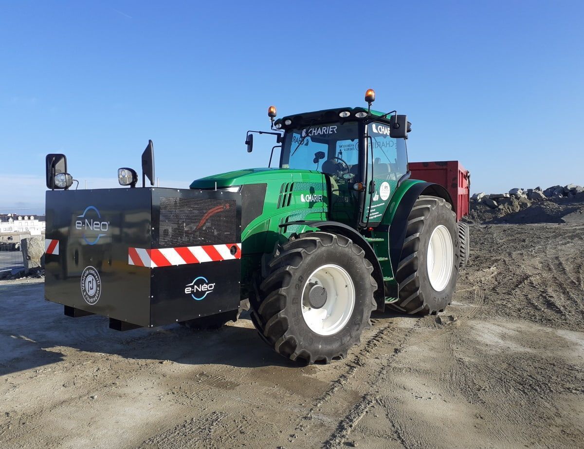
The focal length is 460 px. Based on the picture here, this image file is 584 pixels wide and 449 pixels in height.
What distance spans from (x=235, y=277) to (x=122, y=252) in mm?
921

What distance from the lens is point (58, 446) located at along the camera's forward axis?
2.85m

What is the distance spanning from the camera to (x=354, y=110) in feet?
17.2

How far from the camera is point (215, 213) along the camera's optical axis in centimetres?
372

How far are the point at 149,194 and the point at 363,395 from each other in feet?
7.26

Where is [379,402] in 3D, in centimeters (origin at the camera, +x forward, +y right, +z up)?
(344, 65, -133)

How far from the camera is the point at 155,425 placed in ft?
10.2

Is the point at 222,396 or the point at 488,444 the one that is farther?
the point at 222,396

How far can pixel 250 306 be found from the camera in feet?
13.1

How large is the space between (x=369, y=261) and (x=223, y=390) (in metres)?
1.90

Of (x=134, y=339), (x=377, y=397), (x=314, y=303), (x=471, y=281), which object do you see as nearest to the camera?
(x=377, y=397)

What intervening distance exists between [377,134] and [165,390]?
364cm

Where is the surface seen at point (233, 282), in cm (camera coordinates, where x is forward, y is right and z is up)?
(386, -49, -49)

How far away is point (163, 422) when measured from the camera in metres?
3.15

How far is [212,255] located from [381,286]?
194 centimetres

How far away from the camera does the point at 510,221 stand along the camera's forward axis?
2156 cm

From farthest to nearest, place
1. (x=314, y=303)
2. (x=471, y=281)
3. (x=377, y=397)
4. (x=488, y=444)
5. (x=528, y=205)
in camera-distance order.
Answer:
1. (x=528, y=205)
2. (x=471, y=281)
3. (x=314, y=303)
4. (x=377, y=397)
5. (x=488, y=444)

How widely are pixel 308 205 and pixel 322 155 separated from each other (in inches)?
37.5

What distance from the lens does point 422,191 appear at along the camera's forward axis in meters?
6.38

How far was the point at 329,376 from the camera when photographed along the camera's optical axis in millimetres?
3961

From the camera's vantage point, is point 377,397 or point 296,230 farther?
point 296,230

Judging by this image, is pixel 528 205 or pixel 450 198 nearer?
pixel 450 198

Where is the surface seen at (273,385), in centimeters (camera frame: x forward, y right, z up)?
(375, -15, -131)
